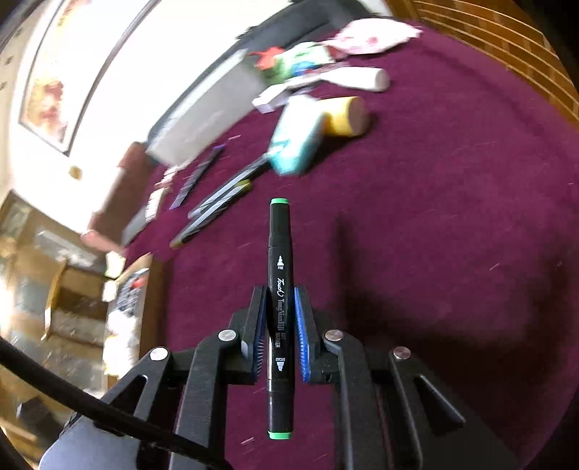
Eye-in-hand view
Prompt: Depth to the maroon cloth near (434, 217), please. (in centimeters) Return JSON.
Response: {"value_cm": 11.9}

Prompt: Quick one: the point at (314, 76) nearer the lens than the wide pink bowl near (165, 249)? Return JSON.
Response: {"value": null}

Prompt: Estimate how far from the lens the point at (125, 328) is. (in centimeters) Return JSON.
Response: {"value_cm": 27.4}

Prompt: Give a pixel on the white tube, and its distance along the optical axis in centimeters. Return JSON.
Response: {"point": [356, 78], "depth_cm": 19.4}

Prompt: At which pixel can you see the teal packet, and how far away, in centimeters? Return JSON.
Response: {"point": [295, 139], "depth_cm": 17.9}

